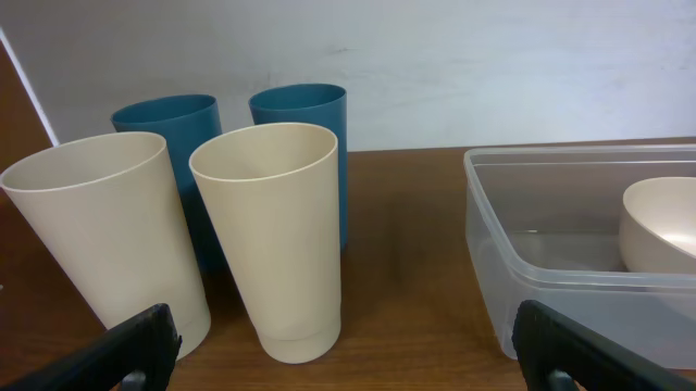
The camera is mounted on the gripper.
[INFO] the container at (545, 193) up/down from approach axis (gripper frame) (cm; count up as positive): -8.6
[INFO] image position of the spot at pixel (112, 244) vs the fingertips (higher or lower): higher
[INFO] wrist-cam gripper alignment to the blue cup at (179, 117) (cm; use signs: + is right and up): -13.6, 0.5
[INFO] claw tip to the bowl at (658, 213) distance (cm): 39.1
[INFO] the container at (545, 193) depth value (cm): 36.6
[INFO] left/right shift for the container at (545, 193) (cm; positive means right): 20.4
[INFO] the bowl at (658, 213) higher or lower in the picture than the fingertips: higher
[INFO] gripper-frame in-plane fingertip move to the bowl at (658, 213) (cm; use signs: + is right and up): 30.3, -9.3
